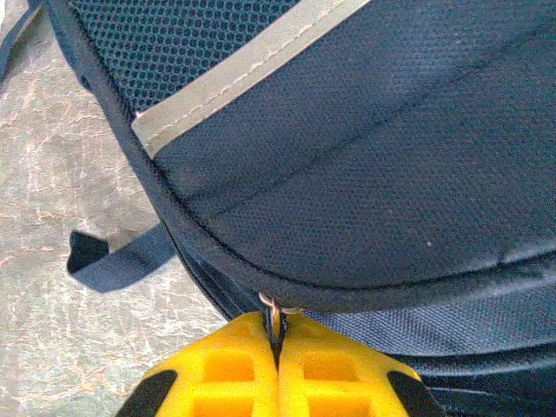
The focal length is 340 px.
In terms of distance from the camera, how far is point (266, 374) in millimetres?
63

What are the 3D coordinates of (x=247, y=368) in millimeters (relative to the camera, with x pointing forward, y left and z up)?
(70, 7, -34)

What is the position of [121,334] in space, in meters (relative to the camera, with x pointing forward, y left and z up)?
(0.239, 0.114, -0.091)

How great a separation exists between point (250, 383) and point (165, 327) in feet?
0.608

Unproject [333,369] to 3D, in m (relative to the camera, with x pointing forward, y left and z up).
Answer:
(0.072, -0.011, -0.035)

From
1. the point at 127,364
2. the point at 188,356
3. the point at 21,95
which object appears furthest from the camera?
the point at 21,95

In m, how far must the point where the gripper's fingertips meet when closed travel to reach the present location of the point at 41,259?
0.266

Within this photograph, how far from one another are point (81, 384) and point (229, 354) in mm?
251

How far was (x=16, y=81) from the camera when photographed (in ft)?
0.956

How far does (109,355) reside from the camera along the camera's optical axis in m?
0.242

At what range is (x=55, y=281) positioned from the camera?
10.49 inches

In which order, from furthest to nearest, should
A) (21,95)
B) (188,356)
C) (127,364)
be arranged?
(21,95)
(127,364)
(188,356)

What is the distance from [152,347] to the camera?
0.228 meters

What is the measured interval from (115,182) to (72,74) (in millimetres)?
99

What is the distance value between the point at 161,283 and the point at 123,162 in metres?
0.091

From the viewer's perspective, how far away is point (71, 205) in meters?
0.261

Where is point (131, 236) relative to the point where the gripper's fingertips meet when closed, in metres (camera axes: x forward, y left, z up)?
(0.144, 0.106, 0.013)

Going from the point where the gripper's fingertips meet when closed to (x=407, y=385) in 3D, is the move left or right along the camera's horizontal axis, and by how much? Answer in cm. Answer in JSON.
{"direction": "right", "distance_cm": 2.2}

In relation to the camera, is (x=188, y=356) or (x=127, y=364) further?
(x=127, y=364)

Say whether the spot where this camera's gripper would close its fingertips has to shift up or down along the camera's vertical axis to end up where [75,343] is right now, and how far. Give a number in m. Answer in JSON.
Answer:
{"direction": "down", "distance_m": 0.070}

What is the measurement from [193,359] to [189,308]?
159mm

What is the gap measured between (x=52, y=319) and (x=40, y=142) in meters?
0.144

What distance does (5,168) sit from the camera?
0.964 ft

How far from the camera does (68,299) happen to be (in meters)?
0.260

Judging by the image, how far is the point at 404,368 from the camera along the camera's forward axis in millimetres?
64

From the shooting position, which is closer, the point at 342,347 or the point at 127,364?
the point at 342,347
